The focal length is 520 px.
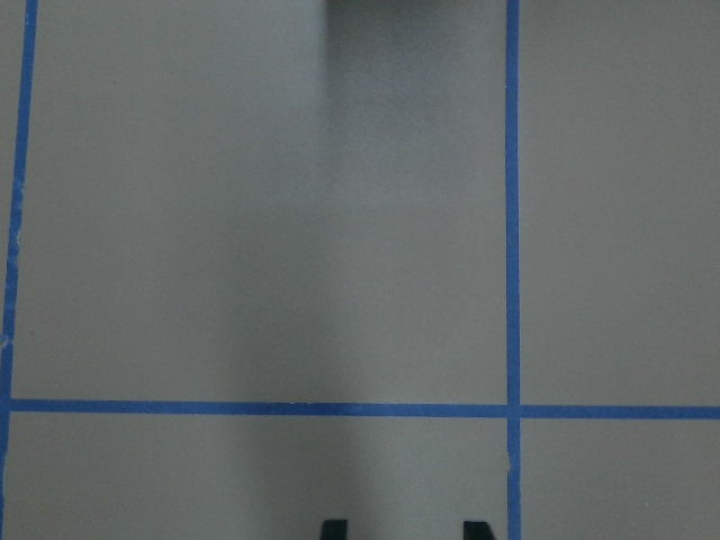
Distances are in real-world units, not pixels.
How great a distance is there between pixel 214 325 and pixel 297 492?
0.476 feet

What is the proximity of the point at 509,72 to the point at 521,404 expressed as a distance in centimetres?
26.5

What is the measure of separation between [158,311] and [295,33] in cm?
25.3

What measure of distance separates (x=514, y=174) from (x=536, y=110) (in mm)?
55

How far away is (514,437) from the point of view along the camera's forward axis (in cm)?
40.1

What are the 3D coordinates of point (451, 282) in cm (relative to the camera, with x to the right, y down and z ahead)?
(7.1, 1.2, 41.0)

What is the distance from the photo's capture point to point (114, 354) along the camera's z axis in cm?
41.5

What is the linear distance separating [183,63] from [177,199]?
0.11 meters

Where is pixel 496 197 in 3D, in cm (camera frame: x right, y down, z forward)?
(10.8, -5.6, 41.4)

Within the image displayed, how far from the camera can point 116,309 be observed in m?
0.42

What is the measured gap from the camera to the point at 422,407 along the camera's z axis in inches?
15.93

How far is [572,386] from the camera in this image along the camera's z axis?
1.319 feet

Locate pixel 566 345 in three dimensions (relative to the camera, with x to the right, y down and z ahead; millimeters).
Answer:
(159, 60, 404)

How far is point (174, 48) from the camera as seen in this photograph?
1.414 ft

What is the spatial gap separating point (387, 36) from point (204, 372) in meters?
0.31

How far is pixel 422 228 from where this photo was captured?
0.41m

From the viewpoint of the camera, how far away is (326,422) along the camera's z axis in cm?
40.6

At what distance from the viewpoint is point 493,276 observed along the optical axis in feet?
1.34
